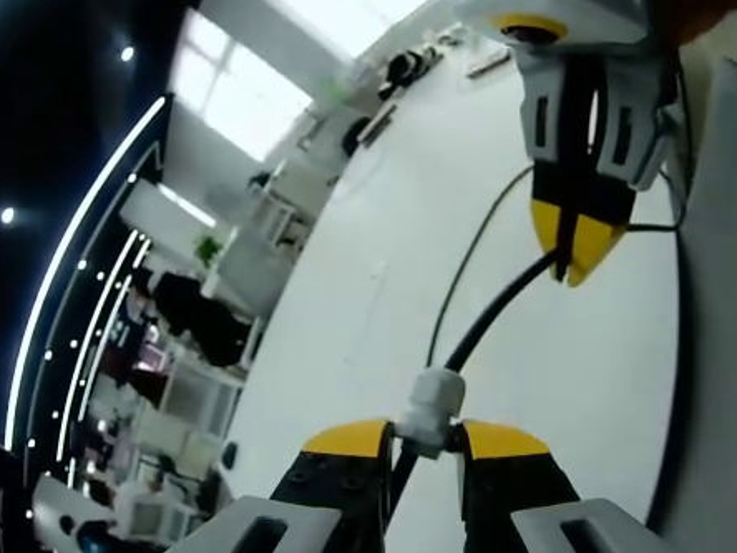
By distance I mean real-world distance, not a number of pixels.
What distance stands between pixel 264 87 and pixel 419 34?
1.659 m

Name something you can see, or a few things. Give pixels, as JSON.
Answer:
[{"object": "white cable gland", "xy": [430, 402]}]

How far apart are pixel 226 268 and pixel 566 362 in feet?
5.341

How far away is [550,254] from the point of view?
169mm

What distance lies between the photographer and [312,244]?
1240mm

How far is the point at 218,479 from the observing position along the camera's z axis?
8.855 ft

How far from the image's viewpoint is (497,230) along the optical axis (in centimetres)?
54.6

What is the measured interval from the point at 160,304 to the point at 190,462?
2605 millimetres

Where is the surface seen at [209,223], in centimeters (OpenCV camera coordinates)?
(-260.1, -82.4, 526.3)

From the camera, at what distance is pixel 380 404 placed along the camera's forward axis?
1.840ft

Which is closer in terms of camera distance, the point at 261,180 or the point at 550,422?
the point at 550,422

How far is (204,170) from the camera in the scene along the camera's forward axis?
4.535 m

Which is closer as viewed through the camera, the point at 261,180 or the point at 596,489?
the point at 596,489

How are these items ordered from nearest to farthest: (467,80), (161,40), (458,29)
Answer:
(467,80) → (458,29) → (161,40)

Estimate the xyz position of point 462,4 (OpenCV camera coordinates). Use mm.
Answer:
(30, -99, 96)

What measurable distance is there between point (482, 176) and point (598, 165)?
55.3 centimetres

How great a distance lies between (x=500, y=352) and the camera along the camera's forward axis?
0.428 m

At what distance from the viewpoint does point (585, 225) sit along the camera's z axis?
0.145 metres
